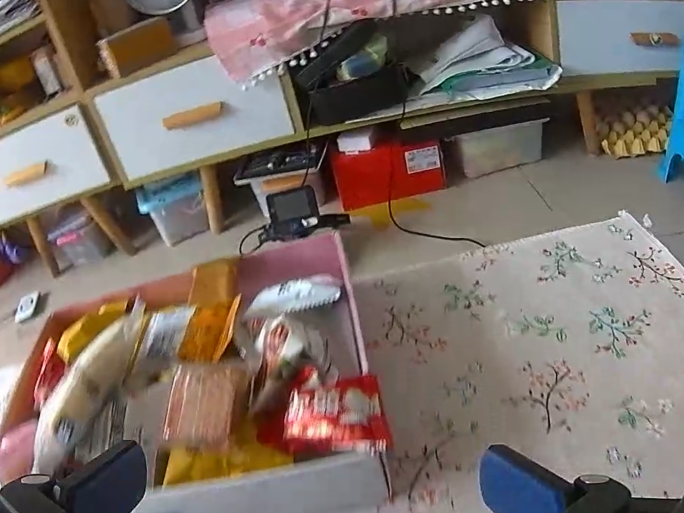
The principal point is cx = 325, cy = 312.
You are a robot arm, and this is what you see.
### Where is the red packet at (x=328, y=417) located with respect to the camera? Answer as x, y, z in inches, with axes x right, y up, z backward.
(0.2, -1.8, -9.7)

